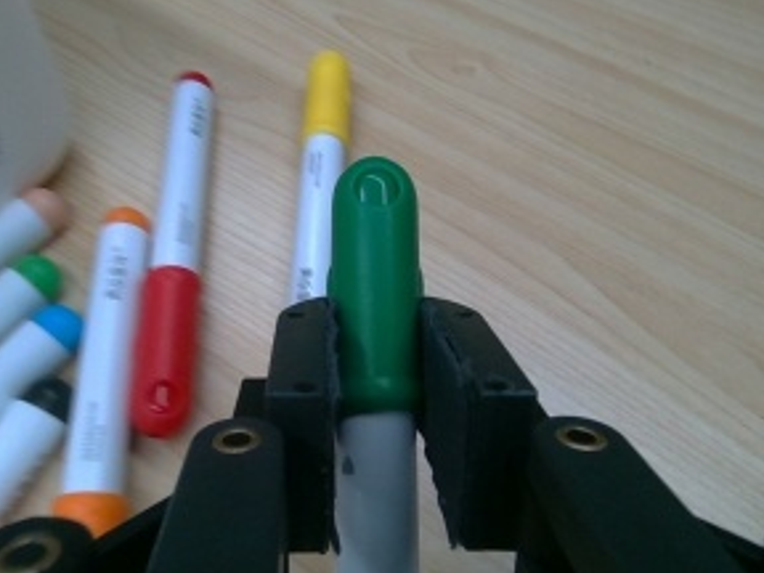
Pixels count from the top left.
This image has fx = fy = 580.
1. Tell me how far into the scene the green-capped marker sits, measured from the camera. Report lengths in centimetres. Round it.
10 cm.
